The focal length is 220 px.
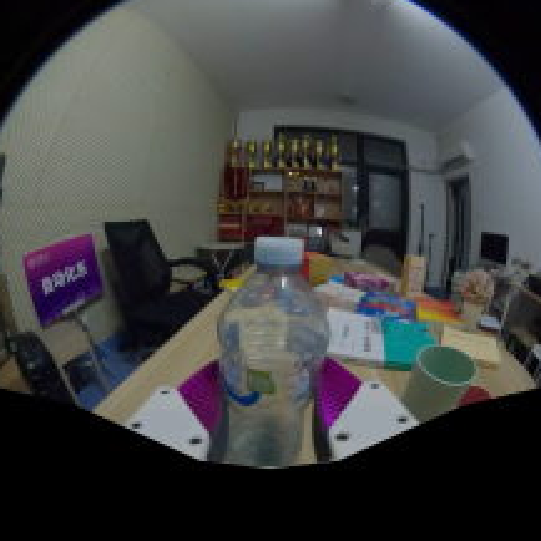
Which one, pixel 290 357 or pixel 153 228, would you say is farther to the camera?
pixel 153 228

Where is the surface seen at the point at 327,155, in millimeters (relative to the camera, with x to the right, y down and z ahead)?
(898, -1799, 2997)

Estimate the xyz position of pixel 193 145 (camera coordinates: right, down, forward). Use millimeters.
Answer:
(-920, -1483, 2164)

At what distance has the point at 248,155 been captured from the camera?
316.3cm

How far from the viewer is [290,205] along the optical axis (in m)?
3.175

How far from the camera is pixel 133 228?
1.267 meters

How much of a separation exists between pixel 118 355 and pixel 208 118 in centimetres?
289.0

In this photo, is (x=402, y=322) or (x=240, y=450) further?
(x=402, y=322)

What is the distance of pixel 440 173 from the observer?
9.164ft

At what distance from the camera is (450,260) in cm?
318.1

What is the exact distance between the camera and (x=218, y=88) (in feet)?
7.353

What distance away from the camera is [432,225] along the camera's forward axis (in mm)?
3166

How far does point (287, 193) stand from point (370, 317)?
292.4cm

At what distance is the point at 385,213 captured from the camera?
129.03 inches

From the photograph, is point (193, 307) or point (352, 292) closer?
point (352, 292)

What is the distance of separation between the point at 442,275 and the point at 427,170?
205.0 centimetres

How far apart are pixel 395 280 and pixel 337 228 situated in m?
2.393

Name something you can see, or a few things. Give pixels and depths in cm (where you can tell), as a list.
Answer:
- black office chair [145,265]: 128.4 cm
- pale blue cap [280,250]: 9.9 cm
- wooden desk [190,350]: 34.9 cm
- green cup [442,382]
- clear plastic water bottle [270,342]
- purple sign [63,280]
